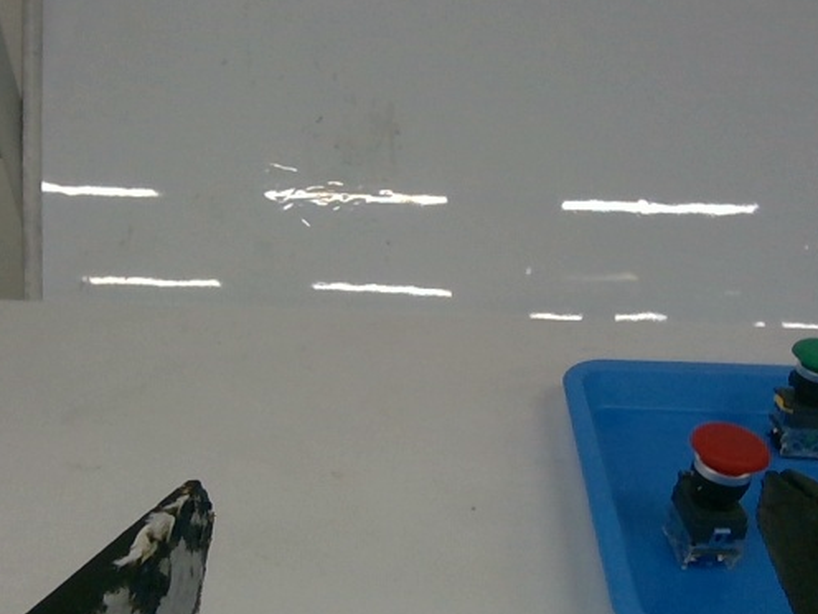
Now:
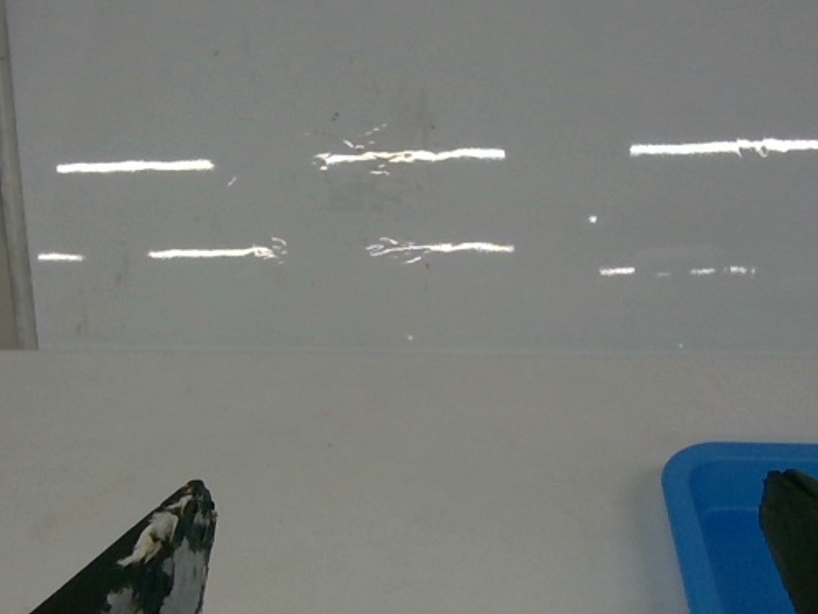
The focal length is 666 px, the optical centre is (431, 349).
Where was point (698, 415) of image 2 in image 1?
[596, 357]
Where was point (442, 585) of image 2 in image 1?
[401, 452]
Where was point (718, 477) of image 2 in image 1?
[605, 384]
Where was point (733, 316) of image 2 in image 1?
[626, 292]
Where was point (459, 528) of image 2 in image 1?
[413, 421]
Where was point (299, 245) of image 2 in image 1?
[282, 223]
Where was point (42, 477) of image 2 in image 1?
[65, 387]
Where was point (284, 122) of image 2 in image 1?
[276, 122]
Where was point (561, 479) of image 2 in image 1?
[491, 393]
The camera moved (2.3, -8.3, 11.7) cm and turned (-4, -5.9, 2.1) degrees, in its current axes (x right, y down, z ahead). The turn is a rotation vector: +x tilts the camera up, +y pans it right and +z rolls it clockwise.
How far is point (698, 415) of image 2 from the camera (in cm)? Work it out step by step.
In image 1: (596, 357)
Lens distortion: small
With the camera's turn undone = (596, 357) rotated by (4, 5.9, -2.1) degrees = (671, 302)
Shift in y = 302 - 415 = -113 px
Pixels from centre = 302 - 349 = -47 px
Depth = (focal length * move down - pixels from centre * move ahead) / shift = (666 * (-8.3) - (-47) * 11.7) / (-113) = (-5527.8 - (-549.9)) / (-113) = -4977.9 / (-113) = 44.1 cm
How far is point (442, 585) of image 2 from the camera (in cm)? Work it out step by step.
In image 1: (401, 452)
Lens distortion: small
With the camera's turn undone = (401, 452) rotated by (4, 5.9, -2.1) degrees = (473, 405)
Shift in y = 405 - 585 = -180 px
Pixels from centre = 405 - 349 = 56 px
Depth = (focal length * move down - pixels from centre * move ahead) / shift = (666 * (-8.3) - 56 * 11.7) / (-180) = (-5527.8 - 655.2) / (-180) = -6183 / (-180) = 34.4 cm
